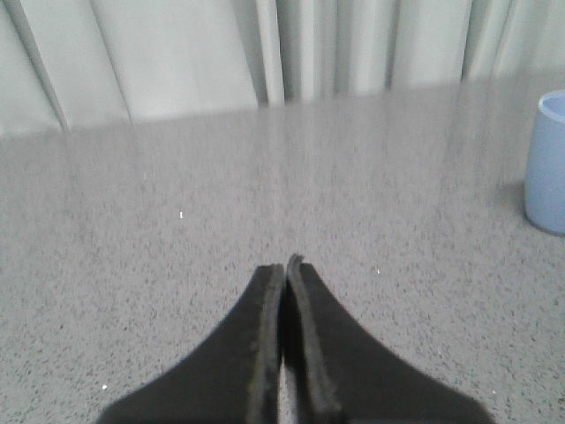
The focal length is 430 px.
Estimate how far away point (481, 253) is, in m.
0.367
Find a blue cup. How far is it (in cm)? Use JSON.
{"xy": [546, 159], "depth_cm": 35.9}
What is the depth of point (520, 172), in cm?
47.8
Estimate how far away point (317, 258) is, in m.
0.373
